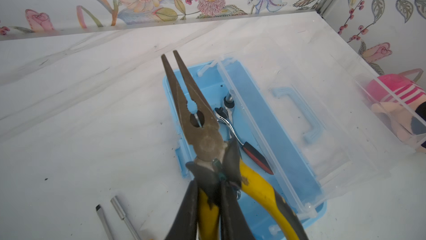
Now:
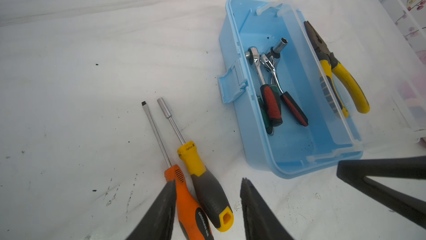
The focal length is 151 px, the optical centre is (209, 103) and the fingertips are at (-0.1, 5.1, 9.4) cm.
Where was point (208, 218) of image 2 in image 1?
out of view
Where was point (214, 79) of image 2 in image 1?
[171, 150]
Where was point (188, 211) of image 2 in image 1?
out of view
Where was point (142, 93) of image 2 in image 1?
[96, 194]
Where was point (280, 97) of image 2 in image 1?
[241, 148]
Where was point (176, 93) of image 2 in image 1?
[132, 181]
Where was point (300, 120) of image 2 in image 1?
[266, 170]
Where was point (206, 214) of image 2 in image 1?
out of view
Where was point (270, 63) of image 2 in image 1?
[223, 118]
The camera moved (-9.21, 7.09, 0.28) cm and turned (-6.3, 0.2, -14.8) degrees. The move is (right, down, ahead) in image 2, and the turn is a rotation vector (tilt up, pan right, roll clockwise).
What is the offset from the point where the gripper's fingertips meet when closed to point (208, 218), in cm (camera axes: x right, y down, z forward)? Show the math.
In image 1: out of view, so can't triangulate
Depth by eye ≈ 18.1 cm
Right of the camera ≈ -0.1 cm
Down from the camera ≈ 12.8 cm
Offset = (right, down, depth) - fingertips = (-0.1, 12.8, 18.1) - (-0.1, 5.1, 9.4) = (0.0, 7.7, 8.7) cm
Is that point where the fingertips would close? no
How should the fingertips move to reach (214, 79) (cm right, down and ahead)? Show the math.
In image 1: (171, 150)
Lens distortion: small
With the camera's turn undone = (171, 150) rotated by (6.3, -0.2, 14.8) degrees = (163, 122)
Disparity in x = 163 - 214 = -51 px
Pixels from centre = 163 - 209 = -46 px
Depth = (focal length * move right - pixels from centre * move ahead) / disparity = (151 * (-9.21) - (-46) * 0.28) / (-51) = (-1390.71 - (-12.88)) / (-51) = -1377.83 / (-51) = 27.0 cm
Right of the camera ≈ 0.9 cm
Down from the camera ≈ -4.0 cm
Offset = (right, down, depth) - fingertips = (0.9, -4.0, 27.0) - (-0.1, 5.1, 9.4) = (1.0, -9.1, 17.6) cm
Is that point where the fingertips would close? no
